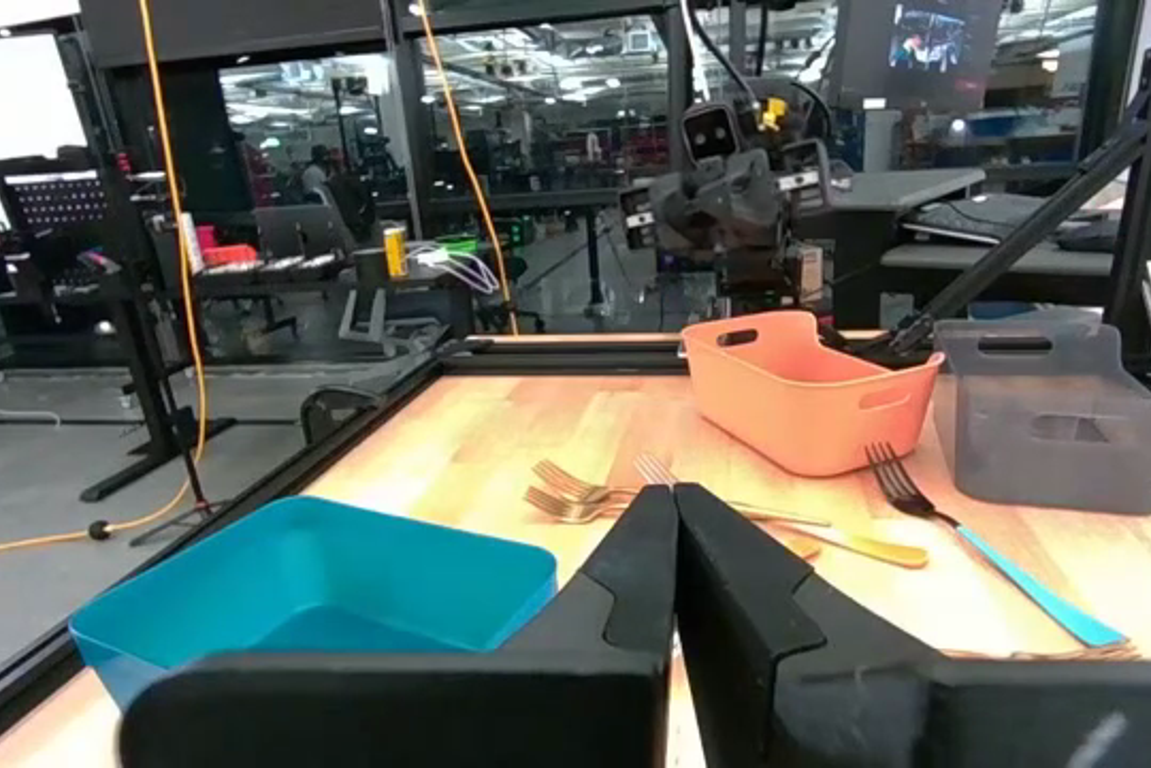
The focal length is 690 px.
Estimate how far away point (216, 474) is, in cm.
261.5
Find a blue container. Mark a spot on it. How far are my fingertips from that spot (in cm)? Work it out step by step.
Where the fingertips would meet: at (667, 511), depth: about 11.0 cm
Blue container: at (320, 587), depth: about 40.1 cm
Ahead = object depth - fingertip depth = 40.1 - 11.0 = 29.1 cm
Right of the fingertips: about -17.5 cm
Down from the fingertips: about 9.6 cm
Total distance = sqrt(ahead^2 + right^2 + down^2) = sqrt(29.1^2 + (-17.5)^2 + 9.6^2) = 35.3 cm
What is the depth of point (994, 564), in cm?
39.9
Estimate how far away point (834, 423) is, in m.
0.49
